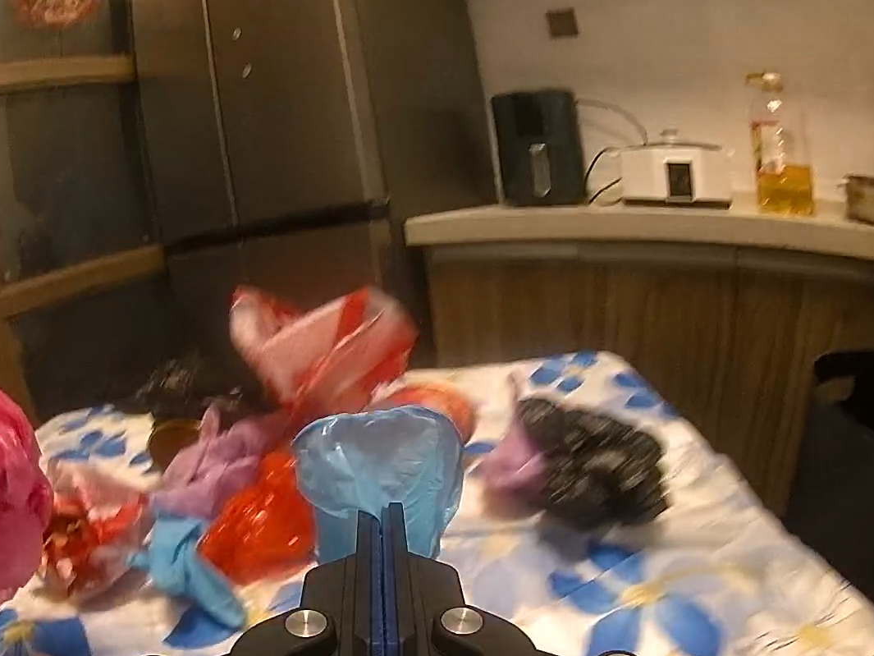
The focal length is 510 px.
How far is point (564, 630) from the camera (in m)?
0.216
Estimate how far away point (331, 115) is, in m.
0.846
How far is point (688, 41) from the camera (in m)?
0.902
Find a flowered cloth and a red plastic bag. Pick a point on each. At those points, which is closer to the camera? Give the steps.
Flowered cloth: pixel (711, 594), depth ≈ 21.0 cm
Red plastic bag: pixel (323, 360), depth ≈ 28.6 cm
Comparison: 21.0 < 28.6
Closer: flowered cloth
